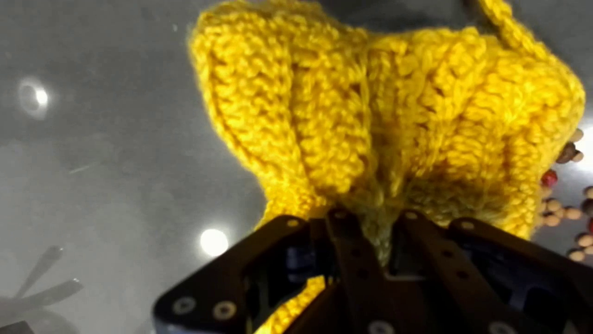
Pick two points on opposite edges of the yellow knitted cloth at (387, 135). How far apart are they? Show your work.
Real size ≈ 9.1 cm
Opposite edges: (387, 33), (387, 264)
Apparent size = 264 - 33 = 231 px
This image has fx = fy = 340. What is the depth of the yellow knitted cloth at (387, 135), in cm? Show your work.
Distance from the camera = focal length * real size / apparent size = 340 * 9.1 / 231 = 13.4 cm
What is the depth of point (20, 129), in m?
0.241
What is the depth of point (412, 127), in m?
0.136
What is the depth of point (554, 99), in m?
0.130
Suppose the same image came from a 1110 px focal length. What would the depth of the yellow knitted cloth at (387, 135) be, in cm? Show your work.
Distance from the camera = focal length * real size / apparent size = 1110 * 9.1 / 231 = 43.7 cm
